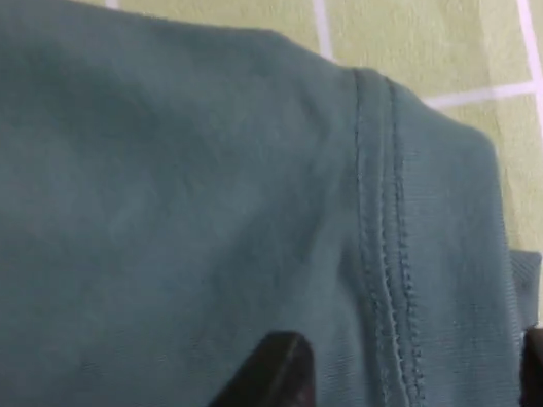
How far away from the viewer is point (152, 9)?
226 millimetres

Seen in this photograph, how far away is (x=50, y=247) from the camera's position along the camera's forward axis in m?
0.217

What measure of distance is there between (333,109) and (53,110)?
6.2 cm

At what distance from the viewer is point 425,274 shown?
206 millimetres

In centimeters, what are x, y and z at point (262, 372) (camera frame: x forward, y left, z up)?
(10.2, 0.1, -1.8)

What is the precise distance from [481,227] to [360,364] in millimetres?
41

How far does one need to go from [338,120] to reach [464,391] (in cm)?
6.7

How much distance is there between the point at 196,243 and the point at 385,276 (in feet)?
0.142

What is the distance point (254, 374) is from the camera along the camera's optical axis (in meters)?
0.102

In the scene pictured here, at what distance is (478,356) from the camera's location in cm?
20.7

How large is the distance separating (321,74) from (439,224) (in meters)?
0.044

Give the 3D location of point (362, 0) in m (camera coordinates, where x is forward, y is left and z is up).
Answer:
(0.220, -0.021, 0.048)

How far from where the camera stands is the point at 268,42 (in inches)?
8.58

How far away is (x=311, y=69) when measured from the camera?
0.707 feet

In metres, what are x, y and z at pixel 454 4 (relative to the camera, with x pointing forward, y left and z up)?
(0.217, -0.043, 0.047)

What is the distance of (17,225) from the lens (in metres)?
0.217

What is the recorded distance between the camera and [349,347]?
0.689ft

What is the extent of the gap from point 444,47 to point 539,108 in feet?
0.087
